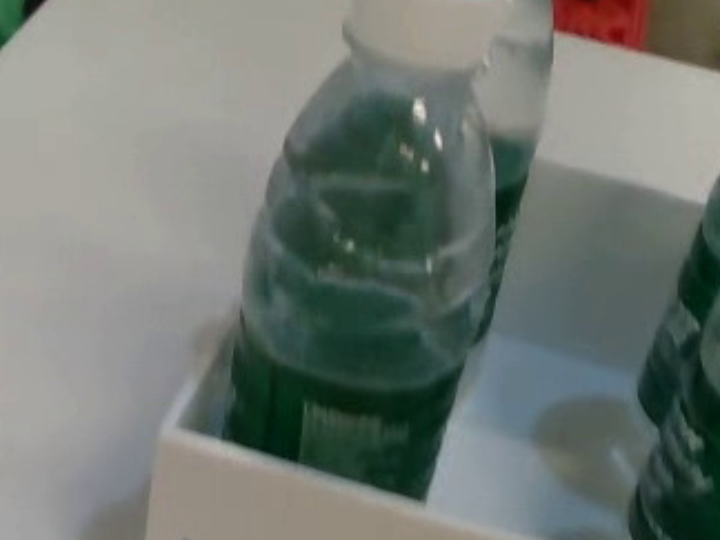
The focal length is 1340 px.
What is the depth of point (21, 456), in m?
0.427
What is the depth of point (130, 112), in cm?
60.2
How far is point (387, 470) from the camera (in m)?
0.343
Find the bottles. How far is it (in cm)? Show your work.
Location: (361, 283)
Edges: (270, 175), (494, 231)
Apparent span = √((494 - 270)² + (231 - 175)²) = 231 px
True span ≈ 5.5 cm
Depth = focal length × true span / apparent span = 1340 × 5.5 / 231 = 31.9 cm
